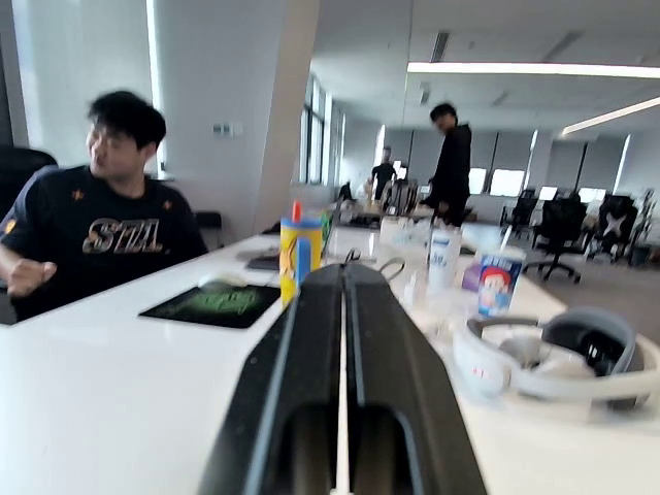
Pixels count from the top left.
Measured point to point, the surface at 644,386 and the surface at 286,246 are 56.4 cm apart.
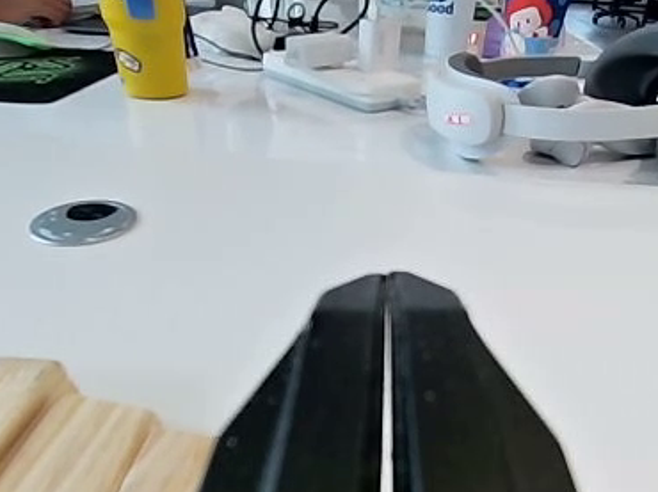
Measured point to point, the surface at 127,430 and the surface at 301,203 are 23.2 cm apart.
